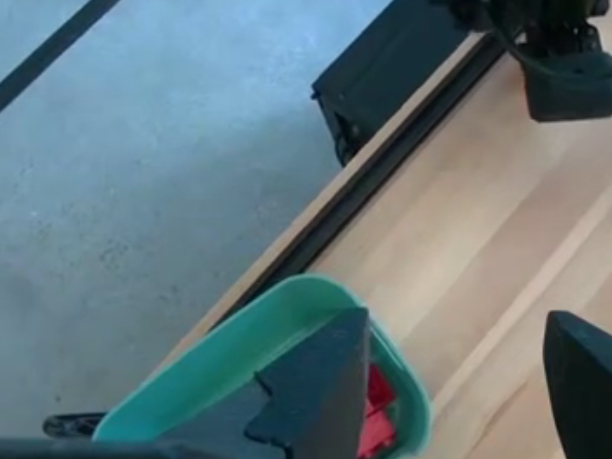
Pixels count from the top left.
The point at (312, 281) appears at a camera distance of 39 cm.
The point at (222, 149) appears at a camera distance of 151 cm.
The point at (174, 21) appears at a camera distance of 170 cm.
